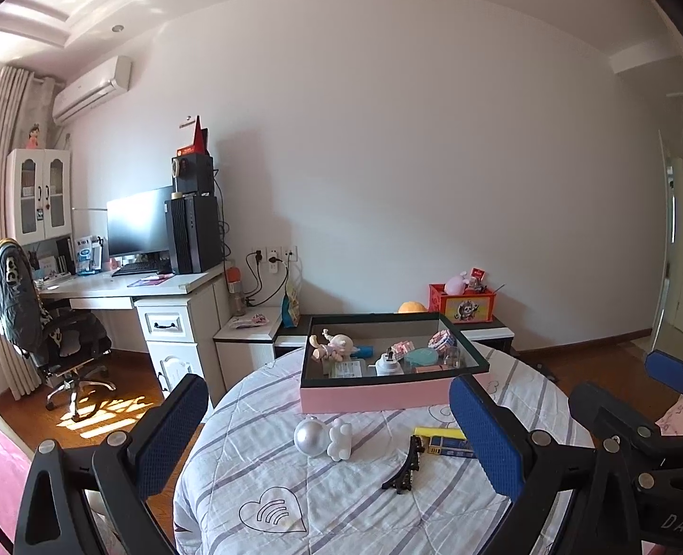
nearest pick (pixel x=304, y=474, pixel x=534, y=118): Pixel x=304, y=474.
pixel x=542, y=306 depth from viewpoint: 1.63 metres.
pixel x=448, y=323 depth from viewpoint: 0.56 metres.
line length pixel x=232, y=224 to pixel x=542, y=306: 2.03 metres.
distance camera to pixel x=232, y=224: 1.54 metres.
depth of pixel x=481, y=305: 1.41 metres.
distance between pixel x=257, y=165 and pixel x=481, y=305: 1.42 metres.
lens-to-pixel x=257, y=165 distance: 1.47 metres.
